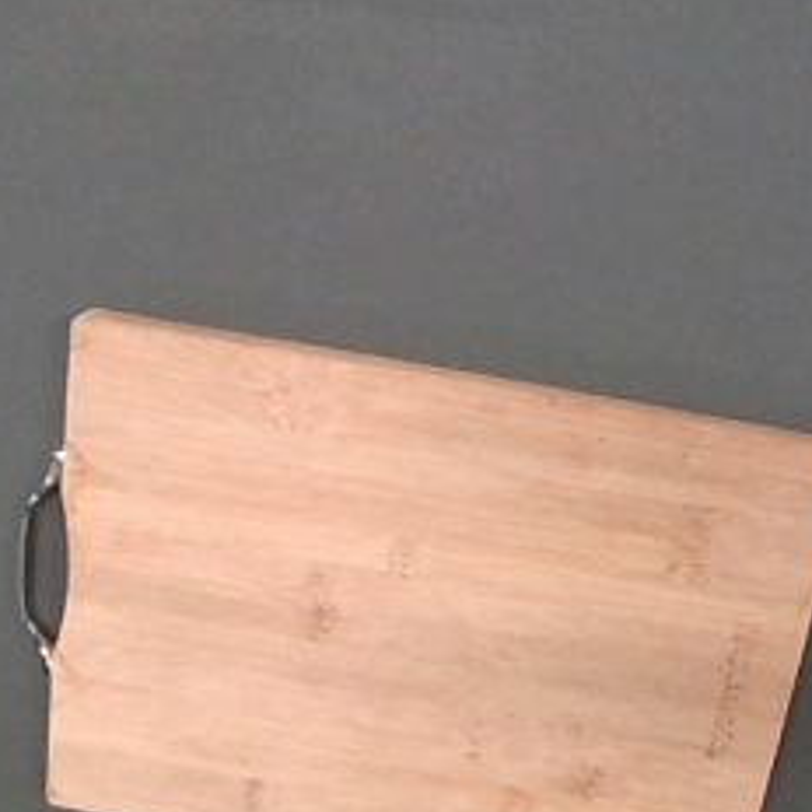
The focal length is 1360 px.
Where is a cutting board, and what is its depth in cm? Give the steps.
Pixel: (418, 617)
Edges: (68, 557), (793, 682)
Size in the image = √((793 - 68)² + (682 - 557)²) = 736 px
Actual size ≈ 32.5 cm
Depth = focal length · actual size / size in the image = 1360 · 32.5 / 736 = 60.1 cm
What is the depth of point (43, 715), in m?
0.64
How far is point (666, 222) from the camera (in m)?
0.55
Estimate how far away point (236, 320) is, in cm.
57.2
